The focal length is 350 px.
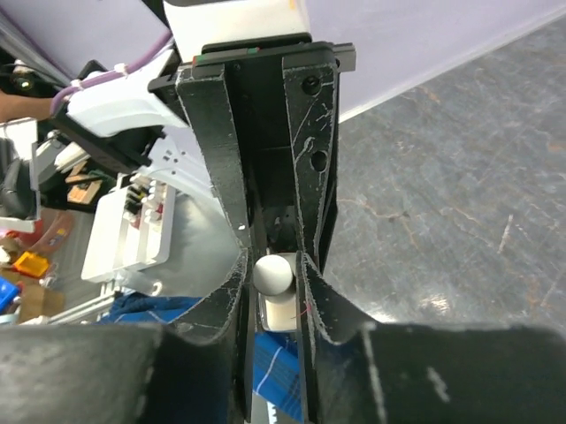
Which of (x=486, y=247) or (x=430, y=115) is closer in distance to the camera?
(x=486, y=247)

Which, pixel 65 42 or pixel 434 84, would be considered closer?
pixel 65 42

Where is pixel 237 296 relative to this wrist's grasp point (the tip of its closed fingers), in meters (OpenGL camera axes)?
(-0.010, -0.003, 0.052)

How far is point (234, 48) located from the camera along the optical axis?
152 mm

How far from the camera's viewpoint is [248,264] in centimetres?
12.9

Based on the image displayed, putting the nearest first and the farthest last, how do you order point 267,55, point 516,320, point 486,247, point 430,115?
point 267,55 → point 516,320 → point 486,247 → point 430,115

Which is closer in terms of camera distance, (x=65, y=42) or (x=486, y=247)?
(x=486, y=247)

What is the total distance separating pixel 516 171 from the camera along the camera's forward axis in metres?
0.568

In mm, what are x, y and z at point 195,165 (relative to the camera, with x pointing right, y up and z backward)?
(-132, 72, -530)

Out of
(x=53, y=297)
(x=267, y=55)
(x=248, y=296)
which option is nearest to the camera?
(x=248, y=296)

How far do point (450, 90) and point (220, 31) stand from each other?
0.685m

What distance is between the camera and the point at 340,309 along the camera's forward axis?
0.087m

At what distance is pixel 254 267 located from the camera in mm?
129

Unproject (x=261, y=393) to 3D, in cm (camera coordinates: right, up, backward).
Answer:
(-3.2, -29.2, -55.5)

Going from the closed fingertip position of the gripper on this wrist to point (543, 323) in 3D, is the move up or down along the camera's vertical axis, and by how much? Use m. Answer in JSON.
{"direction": "down", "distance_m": 0.129}

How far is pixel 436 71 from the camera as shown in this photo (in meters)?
0.743

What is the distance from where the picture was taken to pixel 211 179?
163 mm

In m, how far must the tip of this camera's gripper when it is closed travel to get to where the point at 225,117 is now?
0.066

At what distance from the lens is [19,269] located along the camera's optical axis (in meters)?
2.435

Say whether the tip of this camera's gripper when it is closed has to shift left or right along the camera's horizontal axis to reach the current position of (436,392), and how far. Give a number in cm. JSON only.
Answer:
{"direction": "right", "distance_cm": 1.6}

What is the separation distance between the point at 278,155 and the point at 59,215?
119.08 inches

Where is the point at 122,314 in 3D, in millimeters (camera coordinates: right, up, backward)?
(-329, -210, -711)

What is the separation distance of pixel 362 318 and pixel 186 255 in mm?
801

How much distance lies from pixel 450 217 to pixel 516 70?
33.0 cm

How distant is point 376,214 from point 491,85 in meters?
0.337

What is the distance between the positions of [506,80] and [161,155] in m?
0.641

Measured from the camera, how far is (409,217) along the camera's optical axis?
2.027 ft
